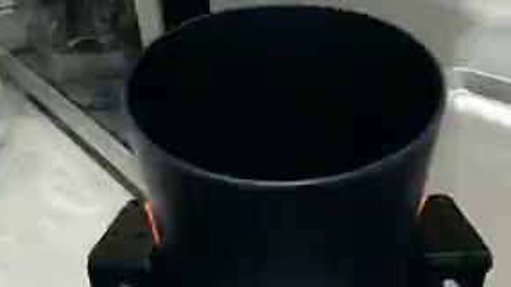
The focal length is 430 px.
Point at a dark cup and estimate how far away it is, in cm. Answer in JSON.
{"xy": [285, 121], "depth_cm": 16.3}
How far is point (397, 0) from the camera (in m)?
0.369
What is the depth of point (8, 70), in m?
0.531
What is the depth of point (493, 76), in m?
0.491
